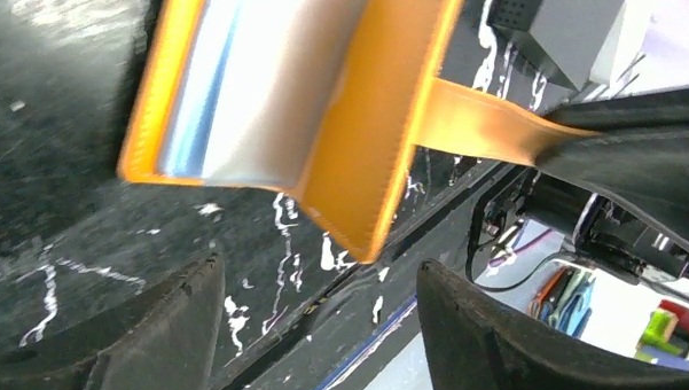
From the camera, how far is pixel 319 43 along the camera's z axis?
18.2 cm

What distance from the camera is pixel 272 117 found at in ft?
0.592

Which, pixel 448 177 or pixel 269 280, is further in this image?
pixel 448 177

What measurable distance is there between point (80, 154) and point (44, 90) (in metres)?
0.022

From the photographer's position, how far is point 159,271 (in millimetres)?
190

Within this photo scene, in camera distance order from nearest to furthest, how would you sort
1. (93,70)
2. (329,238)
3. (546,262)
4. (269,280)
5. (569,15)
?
(93,70) < (269,280) < (329,238) < (569,15) < (546,262)

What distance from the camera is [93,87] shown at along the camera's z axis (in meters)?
0.142

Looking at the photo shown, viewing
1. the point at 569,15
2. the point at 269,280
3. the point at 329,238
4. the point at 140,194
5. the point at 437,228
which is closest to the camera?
the point at 140,194

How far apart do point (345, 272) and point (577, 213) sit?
0.258 meters

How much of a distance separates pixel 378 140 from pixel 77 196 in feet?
0.318

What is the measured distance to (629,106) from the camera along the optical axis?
0.135m

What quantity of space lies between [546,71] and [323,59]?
0.274 m

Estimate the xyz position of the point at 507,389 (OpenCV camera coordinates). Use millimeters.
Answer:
(26, 31, 78)

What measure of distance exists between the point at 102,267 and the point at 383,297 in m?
0.236

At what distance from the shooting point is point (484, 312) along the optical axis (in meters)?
0.098

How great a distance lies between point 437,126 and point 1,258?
13.6 cm

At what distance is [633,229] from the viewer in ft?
1.342

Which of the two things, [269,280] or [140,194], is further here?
[269,280]

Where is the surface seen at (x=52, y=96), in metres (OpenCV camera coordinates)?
(-0.081, -0.027, 0.134)

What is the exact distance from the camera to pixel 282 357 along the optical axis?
0.968 feet

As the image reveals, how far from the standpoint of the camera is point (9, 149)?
0.131 m

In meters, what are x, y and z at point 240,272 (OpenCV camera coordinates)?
(-0.048, 0.036, 0.228)

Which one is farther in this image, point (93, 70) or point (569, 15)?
point (569, 15)
